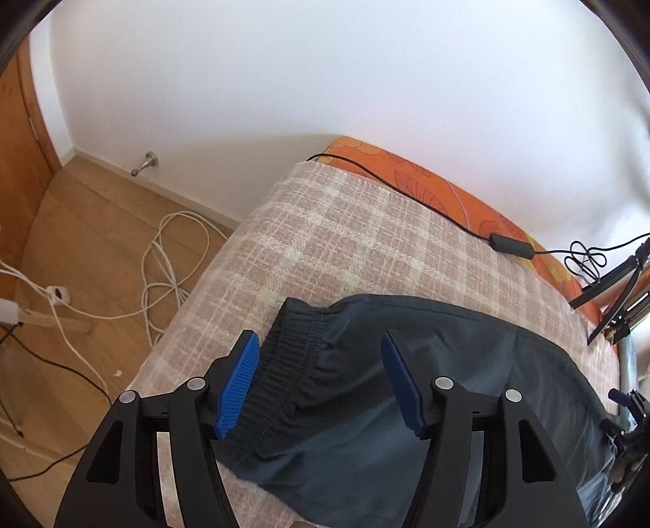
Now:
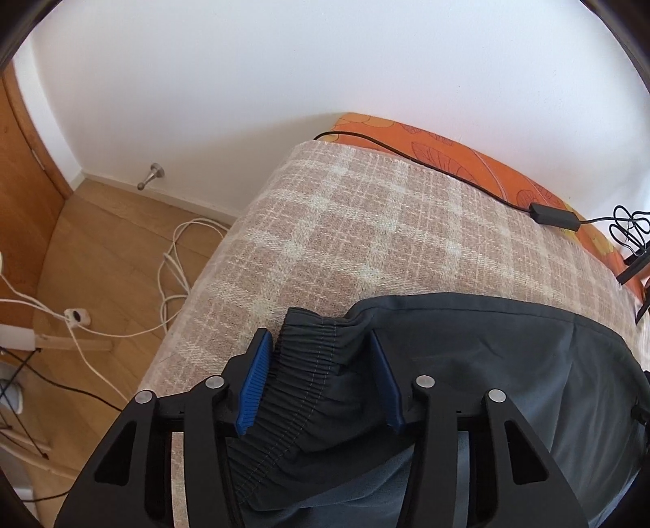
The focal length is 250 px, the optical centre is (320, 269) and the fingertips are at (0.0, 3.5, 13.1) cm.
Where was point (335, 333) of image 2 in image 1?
[323, 318]
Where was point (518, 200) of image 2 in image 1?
[480, 229]
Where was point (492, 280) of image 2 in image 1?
[446, 292]
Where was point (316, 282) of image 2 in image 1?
[310, 280]
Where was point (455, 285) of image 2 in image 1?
[415, 293]
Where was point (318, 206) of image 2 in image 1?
[314, 221]
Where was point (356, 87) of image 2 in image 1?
[355, 114]
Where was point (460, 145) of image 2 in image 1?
[437, 177]
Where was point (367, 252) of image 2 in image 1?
[350, 261]
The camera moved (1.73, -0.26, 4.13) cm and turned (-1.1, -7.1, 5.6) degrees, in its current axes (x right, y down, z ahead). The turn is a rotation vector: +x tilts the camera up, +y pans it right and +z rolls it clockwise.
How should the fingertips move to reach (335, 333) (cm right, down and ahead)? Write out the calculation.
Same point in image 1: (323, 318)
Lens distortion: small
With the camera's turn undone = (323, 318) rotated by (1.1, 7.1, -5.6) degrees = (359, 311)
Parallax in x = 359 - 335 = 24 px
Pixels from centre = 359 - 320 = 39 px
Depth = (focal length * move right - pixels from centre * move ahead) / parallax = (250 * 1.73 - 39 * 4.13) / 24 = (432.5 - 161.07) / 24 = 271.43 / 24 = 11.3 cm
Right of the camera = (x - centre x) * depth / focal length = (335 - 320) * 11.3 / 250 = 0.7 cm
Down from the camera = (y - centre y) * depth / focal length = (333 - 269) * 11.3 / 250 = 2.9 cm
Offset = (right, down, depth) - fingertips = (0.7, 2.9, 11.3) - (0.0, 3.5, 13.1) = (0.7, -0.6, -1.8) cm
Would the fingertips close on that exact spot? yes
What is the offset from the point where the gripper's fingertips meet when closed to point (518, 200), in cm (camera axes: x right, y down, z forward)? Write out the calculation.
Same point in image 1: (480, 229)
Lens distortion: too large to triangulate
Depth ≈ 19.2 cm
Right of the camera ≈ 20.7 cm
Down from the camera ≈ -7.2 cm
Offset = (right, down, depth) - fingertips = (20.7, -7.2, 19.2) - (0.0, 3.5, 13.1) = (20.7, -10.7, 6.1) cm
Would the fingertips close on that exact spot? no
